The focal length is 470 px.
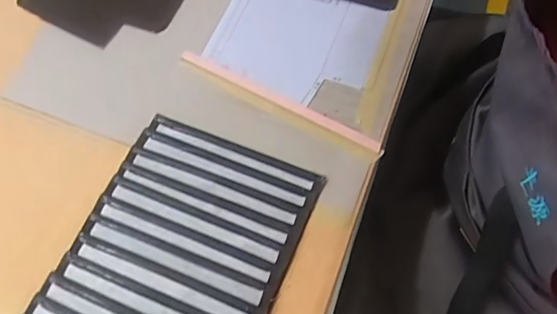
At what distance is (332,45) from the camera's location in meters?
0.470

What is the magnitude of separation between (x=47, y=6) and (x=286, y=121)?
490mm

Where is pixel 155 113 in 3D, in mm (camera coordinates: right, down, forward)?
(-116, -41, 441)

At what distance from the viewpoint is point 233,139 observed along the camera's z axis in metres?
0.432

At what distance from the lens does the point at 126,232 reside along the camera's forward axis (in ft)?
1.294

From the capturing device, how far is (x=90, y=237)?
393 mm

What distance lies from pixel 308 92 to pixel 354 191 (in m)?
0.107

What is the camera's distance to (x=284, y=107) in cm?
44.5

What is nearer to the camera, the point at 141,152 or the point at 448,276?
the point at 141,152

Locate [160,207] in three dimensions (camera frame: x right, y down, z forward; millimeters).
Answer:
(-102, 44, 405)

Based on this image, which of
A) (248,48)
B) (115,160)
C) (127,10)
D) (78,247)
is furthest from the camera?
(127,10)

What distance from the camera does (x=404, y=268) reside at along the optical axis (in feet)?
1.663

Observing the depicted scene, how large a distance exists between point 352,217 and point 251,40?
21.2 centimetres

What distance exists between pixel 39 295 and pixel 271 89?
268mm

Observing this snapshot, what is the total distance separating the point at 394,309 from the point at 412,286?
31 millimetres

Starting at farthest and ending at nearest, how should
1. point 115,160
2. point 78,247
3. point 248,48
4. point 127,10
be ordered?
point 127,10
point 248,48
point 115,160
point 78,247

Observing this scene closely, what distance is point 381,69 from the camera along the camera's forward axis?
1.489 feet

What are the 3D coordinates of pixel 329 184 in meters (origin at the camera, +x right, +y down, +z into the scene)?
(0.045, 0.024, 0.409)

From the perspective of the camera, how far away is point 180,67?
465 millimetres

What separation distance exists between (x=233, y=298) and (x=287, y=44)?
257 mm

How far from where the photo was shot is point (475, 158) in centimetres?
45.7

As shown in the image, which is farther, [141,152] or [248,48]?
[248,48]

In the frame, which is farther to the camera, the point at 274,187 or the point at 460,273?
the point at 460,273
